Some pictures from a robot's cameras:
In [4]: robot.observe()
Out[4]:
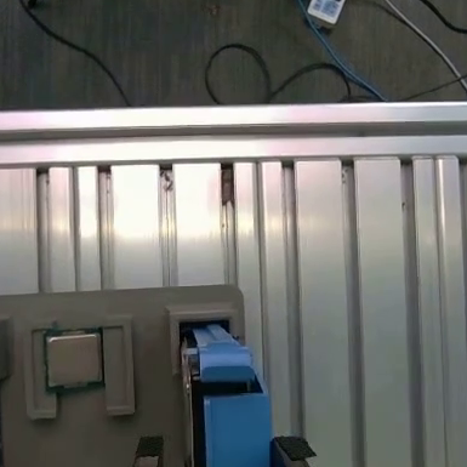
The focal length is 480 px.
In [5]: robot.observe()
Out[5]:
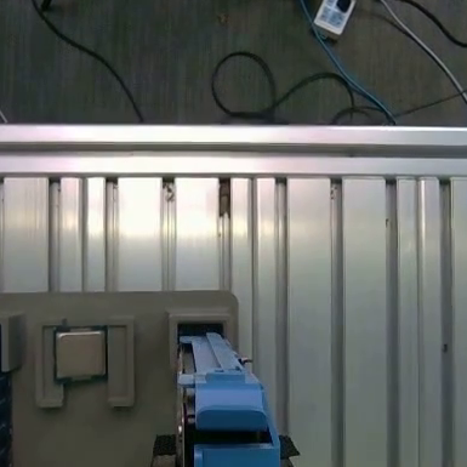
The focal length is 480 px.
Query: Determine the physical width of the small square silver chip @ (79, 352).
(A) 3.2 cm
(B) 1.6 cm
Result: (A)
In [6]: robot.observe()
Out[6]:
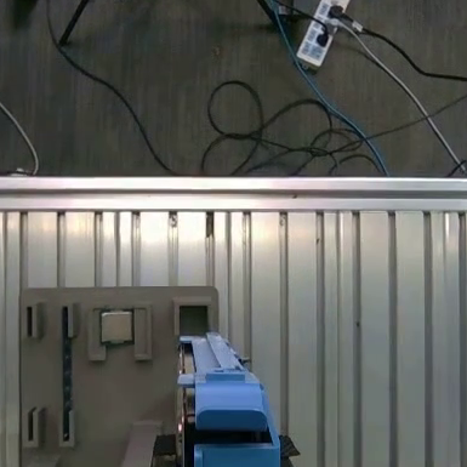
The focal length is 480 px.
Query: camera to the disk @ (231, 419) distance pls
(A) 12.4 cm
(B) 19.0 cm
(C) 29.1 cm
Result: (A)
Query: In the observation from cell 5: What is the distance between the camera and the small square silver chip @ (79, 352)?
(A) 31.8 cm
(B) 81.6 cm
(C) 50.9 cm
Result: (A)
